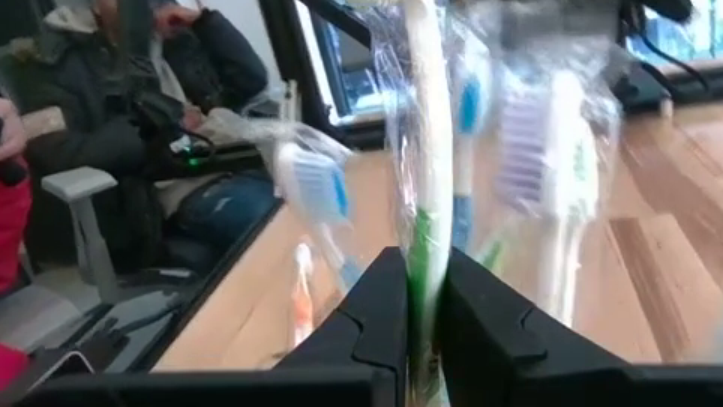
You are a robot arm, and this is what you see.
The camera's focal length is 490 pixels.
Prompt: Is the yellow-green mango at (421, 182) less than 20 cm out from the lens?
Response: not visible

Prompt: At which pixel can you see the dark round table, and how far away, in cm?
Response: no dark round table in view

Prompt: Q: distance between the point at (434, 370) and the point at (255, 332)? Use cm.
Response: 28.0

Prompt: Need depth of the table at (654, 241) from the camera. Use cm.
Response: 32.9

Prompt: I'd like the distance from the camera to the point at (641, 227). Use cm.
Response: 34.6

